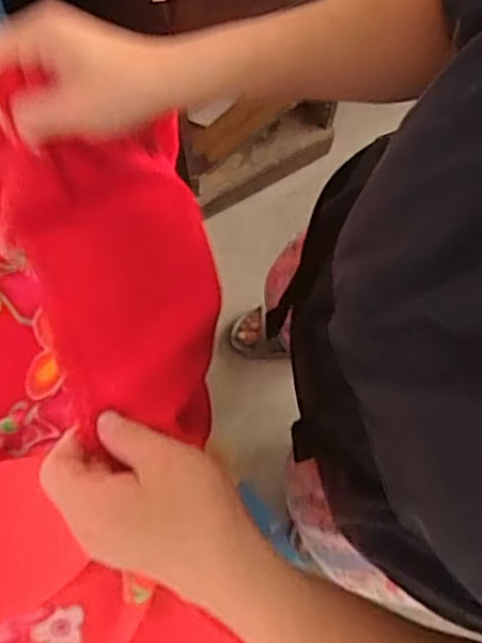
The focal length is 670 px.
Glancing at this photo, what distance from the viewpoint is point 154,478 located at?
35.9 centimetres

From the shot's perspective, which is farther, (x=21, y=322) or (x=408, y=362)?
(x=21, y=322)

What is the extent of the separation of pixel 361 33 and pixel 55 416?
0.57 m

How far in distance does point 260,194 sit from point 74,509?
1329mm

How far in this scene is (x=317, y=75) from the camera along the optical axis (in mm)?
423

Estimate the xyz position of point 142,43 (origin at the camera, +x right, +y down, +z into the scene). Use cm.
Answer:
(-6.0, -16.8, 38.2)

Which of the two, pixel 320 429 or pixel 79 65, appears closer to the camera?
pixel 79 65

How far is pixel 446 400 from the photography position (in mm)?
287

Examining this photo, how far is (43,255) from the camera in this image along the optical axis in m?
0.47

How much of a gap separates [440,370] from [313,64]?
0.23 m

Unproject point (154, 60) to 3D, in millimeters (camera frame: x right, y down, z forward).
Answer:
(-52, -155, 377)

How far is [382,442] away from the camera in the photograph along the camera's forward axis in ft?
1.08

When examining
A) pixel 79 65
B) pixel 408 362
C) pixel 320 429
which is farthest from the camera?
pixel 320 429

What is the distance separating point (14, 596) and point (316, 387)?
458mm

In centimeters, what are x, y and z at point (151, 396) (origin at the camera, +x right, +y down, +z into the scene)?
(-5.3, 4.1, 41.5)

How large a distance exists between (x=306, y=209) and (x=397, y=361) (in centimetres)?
137.3

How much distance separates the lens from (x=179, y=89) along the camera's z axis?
38.4cm

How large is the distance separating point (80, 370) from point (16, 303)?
0.50 m

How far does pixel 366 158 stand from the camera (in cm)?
60.9

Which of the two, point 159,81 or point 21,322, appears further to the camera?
point 21,322

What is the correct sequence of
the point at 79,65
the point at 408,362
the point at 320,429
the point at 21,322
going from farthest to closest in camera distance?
the point at 21,322, the point at 320,429, the point at 79,65, the point at 408,362

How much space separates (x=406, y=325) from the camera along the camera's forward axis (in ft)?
1.00

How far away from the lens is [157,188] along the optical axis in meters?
0.57
